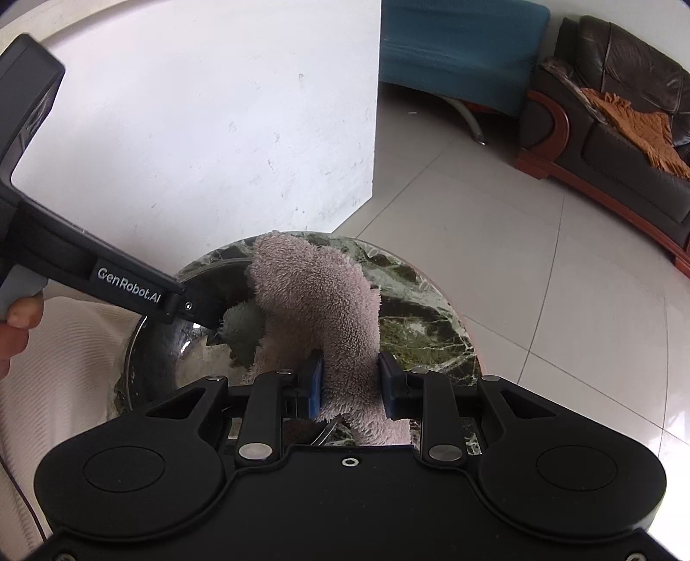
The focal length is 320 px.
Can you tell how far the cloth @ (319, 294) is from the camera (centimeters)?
14.6 centimeters

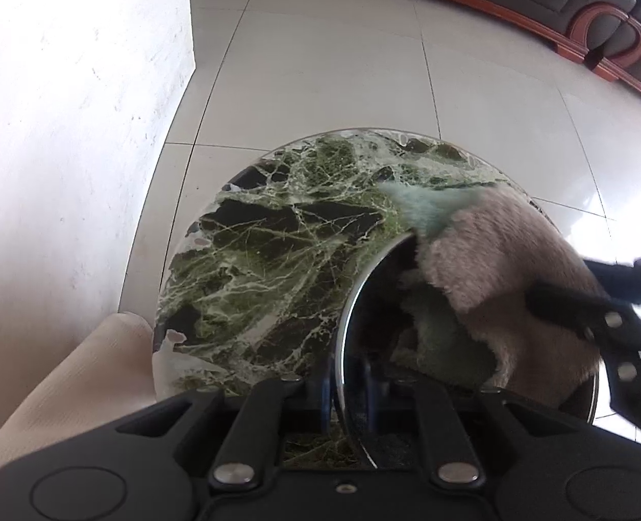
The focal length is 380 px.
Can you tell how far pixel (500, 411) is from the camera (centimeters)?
7.8 centimeters

